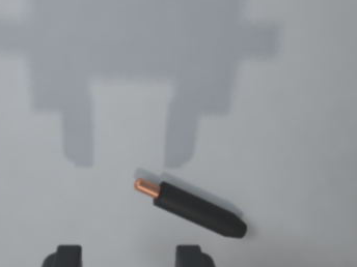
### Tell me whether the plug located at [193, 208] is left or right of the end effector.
I'd say right.

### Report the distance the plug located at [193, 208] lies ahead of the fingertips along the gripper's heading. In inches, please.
The plug located at [193, 208] is 1.5in ahead.

